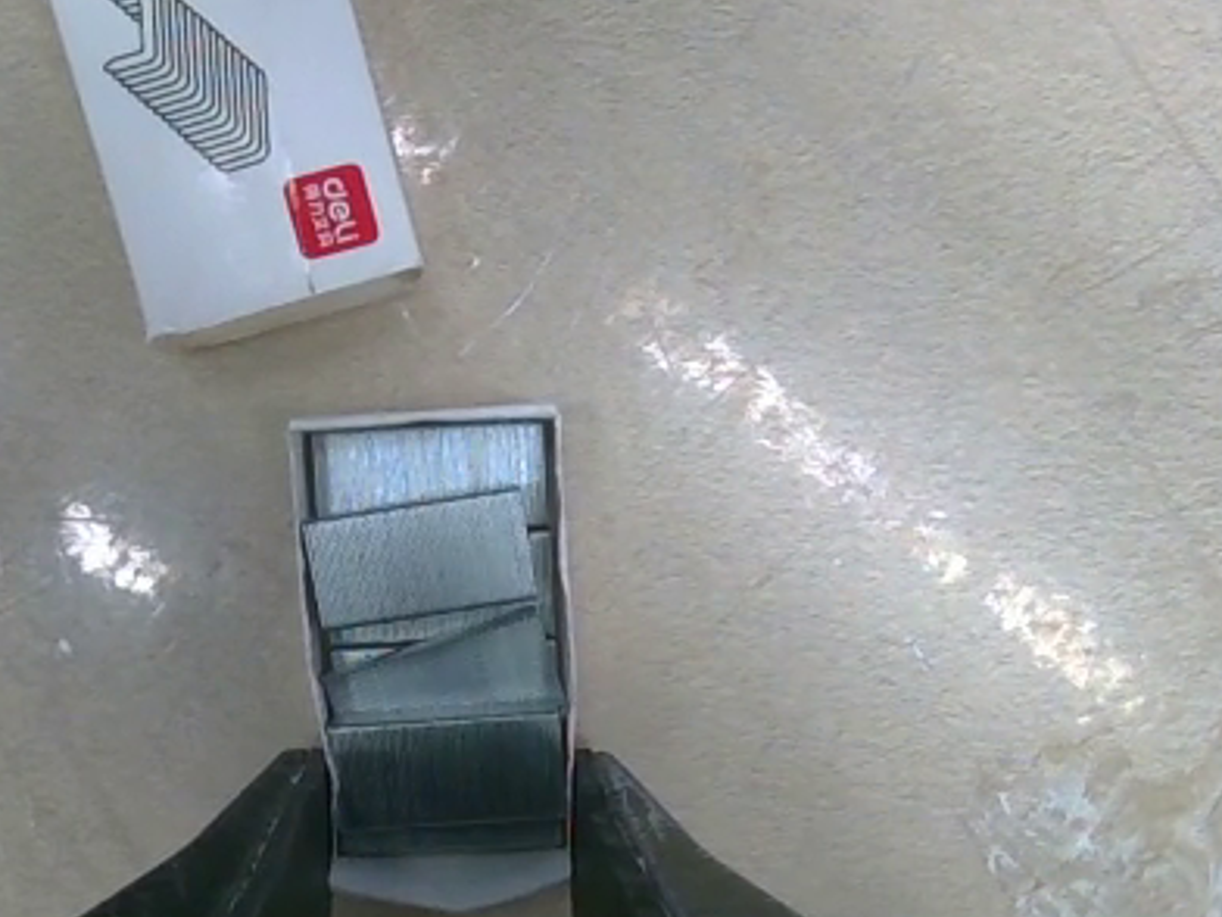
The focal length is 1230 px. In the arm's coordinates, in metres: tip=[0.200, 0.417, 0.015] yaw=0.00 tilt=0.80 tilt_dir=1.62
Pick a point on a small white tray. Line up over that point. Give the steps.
Small white tray: pixel (441, 878)
Spot straight below the gripper: (452, 781)
Gap right in the picture ≈ -0.001 m
Gap up in the picture ≈ -0.011 m
Picture right, in the arm's axes = (cos(yaw), sin(yaw)) = (cos(0.00), sin(0.00)) = (1.000, 0.000)
Picture up, in the arm's axes = (-sin(yaw), cos(yaw)) = (0.000, 1.000)
Move = gap right × picture right + gap up × picture up = -0.001 × (1.000, 0.000) + (-0.011) × (0.000, 1.000) = (-0.001, -0.011) m
Goal = tip + move = (0.200, 0.417) + (-0.001, -0.011) = (0.199, 0.406) m
Distance to move = √((-0.001)² + (-0.011)²) = 0.011 m
Lined up to begin with (within 0.02 m)? 0.011 < 0.02, so yes
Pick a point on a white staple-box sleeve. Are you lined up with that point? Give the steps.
White staple-box sleeve: pixel (216, 101)
Spot straight below the gripper: (452, 781)
Gap right in the picture ≈ -0.024 m
Gap up in the picture ≈ 0.074 m
Picture right, in the arm's axes = (cos(yaw), sin(yaw)) = (cos(0.00), sin(0.00)) = (1.000, 0.000)
Picture up, in the arm's axes = (-sin(yaw), cos(yaw)) = (0.000, 1.000)
Move = gap right × picture right + gap up × picture up = -0.024 × (1.000, 0.000) + 0.074 × (0.000, 1.000) = (-0.024, 0.074) m
Goal = tip + move = (0.200, 0.417) + (-0.024, 0.074) = (0.176, 0.491) m
Distance to move = √((-0.024)² + 0.074²) = 0.078 m
Lined up (within 0.02 m)? 0.078 ≥ 0.02, so no
